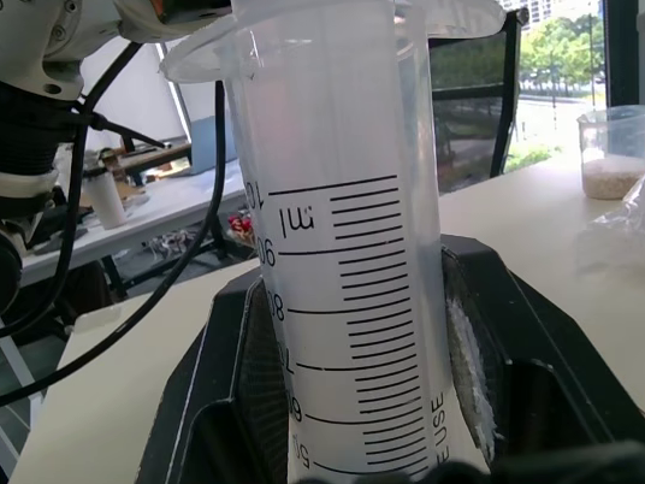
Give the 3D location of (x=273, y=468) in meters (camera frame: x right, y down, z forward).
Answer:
(-0.007, 0.031, 0.064)

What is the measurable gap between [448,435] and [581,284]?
32.6cm

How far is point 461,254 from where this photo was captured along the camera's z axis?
0.077 metres

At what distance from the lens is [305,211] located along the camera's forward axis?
7.1 cm

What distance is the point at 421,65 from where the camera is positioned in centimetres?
7.5

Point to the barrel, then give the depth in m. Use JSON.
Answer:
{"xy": [342, 261], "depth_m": 0.071}

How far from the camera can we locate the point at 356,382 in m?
0.075

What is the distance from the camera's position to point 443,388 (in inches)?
3.23

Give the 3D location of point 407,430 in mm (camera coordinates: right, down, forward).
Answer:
(14, 32, 80)

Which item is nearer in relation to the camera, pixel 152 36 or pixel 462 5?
pixel 462 5

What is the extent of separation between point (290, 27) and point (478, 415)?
2.48 inches

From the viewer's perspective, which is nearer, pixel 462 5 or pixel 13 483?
pixel 462 5

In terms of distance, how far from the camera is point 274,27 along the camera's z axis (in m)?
0.069

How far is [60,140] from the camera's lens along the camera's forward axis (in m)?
0.226

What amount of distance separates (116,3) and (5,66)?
0.053 m

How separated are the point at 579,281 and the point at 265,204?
358 mm

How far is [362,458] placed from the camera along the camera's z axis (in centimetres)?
8.0

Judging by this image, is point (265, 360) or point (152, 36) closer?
point (265, 360)
